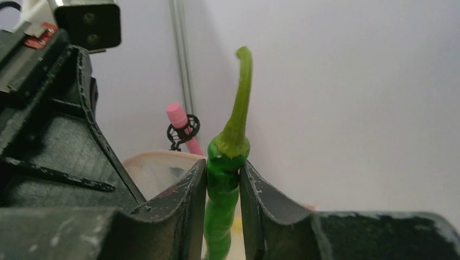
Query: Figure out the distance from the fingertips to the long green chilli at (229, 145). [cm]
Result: 2.9
